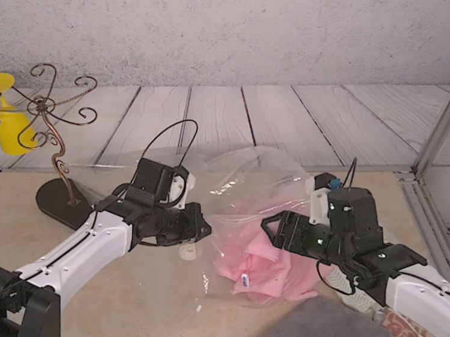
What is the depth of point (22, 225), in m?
1.123
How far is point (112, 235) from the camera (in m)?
0.618
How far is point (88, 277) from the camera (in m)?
0.590
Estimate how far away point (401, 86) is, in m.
1.087
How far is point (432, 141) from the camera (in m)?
1.177
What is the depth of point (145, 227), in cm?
67.3
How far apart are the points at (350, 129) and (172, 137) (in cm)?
64.1
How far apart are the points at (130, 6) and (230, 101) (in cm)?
32.4
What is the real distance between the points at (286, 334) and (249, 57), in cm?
60.8
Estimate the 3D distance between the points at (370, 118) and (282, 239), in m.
0.560
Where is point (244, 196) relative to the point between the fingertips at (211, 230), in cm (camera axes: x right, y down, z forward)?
7.8, -7.0, 9.9
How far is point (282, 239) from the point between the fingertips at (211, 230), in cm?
16.5
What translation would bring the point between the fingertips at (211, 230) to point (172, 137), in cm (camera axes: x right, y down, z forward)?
-7.3, -16.3, -15.0
